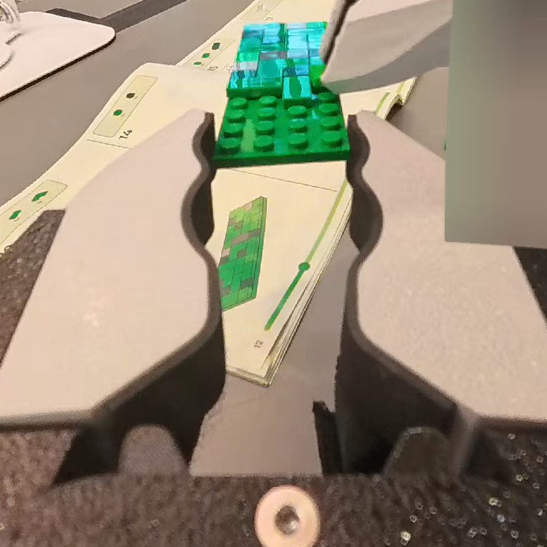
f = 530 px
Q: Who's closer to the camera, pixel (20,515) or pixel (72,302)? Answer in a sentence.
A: In the depth comparison of pixel (20,515) and pixel (72,302), the closer one is pixel (20,515).
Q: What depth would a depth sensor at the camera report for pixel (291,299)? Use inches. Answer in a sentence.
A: In this image, the depth of pixel (291,299) is roughly 8.7 in.
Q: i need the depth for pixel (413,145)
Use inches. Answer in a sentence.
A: Pixel (413,145) has a depth from the camera of 4.2 in.
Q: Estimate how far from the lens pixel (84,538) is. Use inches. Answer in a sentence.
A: The camera is separated from pixel (84,538) by 2.2 in.
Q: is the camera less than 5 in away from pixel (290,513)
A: yes
